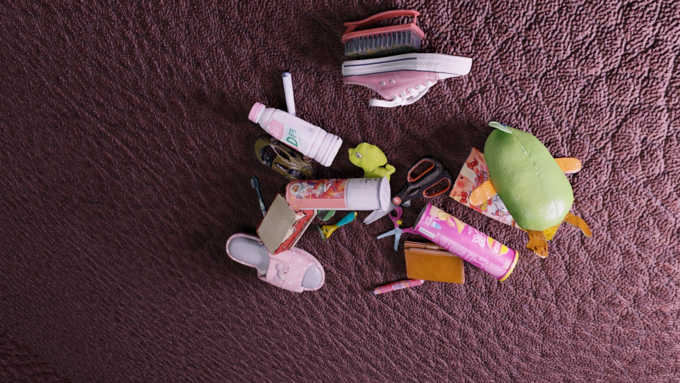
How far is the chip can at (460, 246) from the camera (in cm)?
101.4
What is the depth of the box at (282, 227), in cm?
115.9
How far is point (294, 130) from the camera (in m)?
0.98
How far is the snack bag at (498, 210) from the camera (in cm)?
93.4
